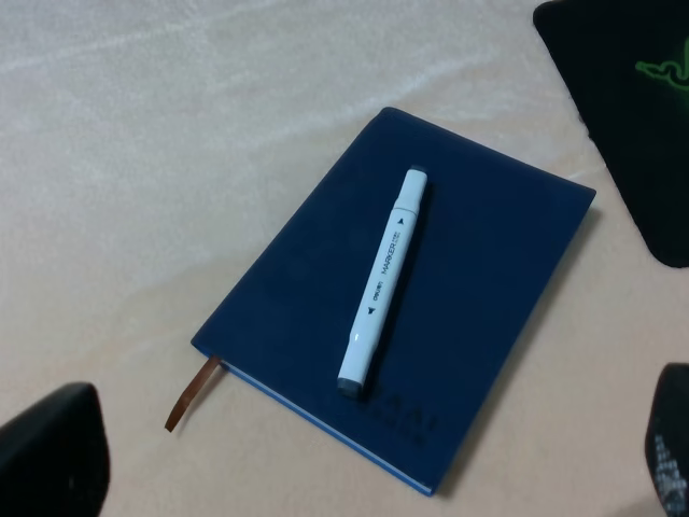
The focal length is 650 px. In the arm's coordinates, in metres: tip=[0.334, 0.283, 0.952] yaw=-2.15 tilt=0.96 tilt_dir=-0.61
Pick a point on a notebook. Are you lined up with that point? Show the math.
Notebook: at (475, 280)
Where the gripper would land if it went straight down: below the image
Offset right in the image ≈ 0.077 m
Offset up in the image ≈ 0.149 m
Image right, in the arm's axes = (cos(yaw), sin(yaw)) = (cos(-2.15), sin(-2.15)) = (-0.547, -0.837)
Image up, in the arm's axes = (-sin(yaw), cos(yaw)) = (0.837, -0.547)
Move = offset right · image right + offset up · image up = 0.077 · (-0.547, -0.837) + 0.149 · (0.837, -0.547) = (0.083, -0.146) m
Goal = tip + move = (0.334, 0.283) + (0.083, -0.146) = (0.417, 0.137) m
Distance to move = √(0.083² + (-0.146)²) = 0.168 m
Lined up (within 0.02 m)? 0.168 ≥ 0.02, so no
